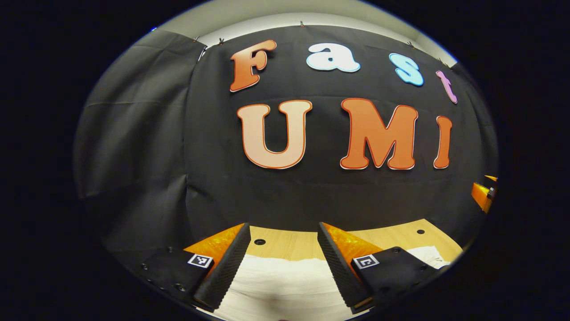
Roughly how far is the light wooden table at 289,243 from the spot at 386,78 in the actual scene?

Roughly 93.8 cm

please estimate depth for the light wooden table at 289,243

Roughly 54.5 cm

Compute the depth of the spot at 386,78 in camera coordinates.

Roughly 39.0 cm

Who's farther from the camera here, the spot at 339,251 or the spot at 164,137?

The spot at 164,137

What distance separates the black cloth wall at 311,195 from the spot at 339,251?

Roughly 51.4 cm

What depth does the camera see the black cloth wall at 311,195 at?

Roughly 58.5 cm

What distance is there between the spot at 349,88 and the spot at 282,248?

Roughly 79.4 cm

